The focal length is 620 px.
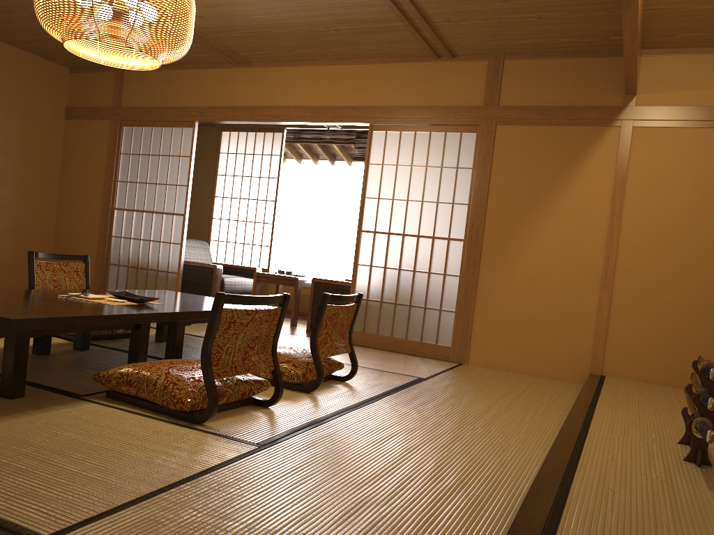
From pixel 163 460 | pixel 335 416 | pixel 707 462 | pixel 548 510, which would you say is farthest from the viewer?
pixel 335 416

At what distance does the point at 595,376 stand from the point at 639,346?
390 millimetres

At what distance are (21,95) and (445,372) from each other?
521cm

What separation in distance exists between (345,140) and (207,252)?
212cm

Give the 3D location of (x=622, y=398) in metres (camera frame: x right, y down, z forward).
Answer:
(1.60, 0.71, 3.72)

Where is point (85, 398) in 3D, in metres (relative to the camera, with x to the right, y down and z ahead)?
(-1.19, 0.52, 2.71)

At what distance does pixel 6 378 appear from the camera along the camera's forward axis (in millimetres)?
2568

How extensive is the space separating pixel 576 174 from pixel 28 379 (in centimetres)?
388

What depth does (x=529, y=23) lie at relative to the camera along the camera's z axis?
4272 mm

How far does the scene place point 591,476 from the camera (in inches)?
82.8

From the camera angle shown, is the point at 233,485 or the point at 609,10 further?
the point at 609,10

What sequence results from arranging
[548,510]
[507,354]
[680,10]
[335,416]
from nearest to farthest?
[548,510]
[335,416]
[680,10]
[507,354]

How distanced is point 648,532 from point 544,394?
2428mm

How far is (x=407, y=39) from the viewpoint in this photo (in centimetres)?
483

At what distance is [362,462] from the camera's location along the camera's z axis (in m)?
2.27

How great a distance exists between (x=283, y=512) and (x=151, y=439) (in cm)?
74

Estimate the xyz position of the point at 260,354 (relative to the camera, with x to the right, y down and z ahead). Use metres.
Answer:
(-0.43, 0.34, 2.78)

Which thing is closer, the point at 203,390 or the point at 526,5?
the point at 203,390

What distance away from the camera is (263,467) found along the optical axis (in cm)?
210

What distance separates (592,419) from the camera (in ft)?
9.88

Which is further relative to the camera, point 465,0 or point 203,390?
point 465,0

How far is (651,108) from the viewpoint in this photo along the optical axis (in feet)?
14.7

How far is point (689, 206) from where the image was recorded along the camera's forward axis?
437 cm
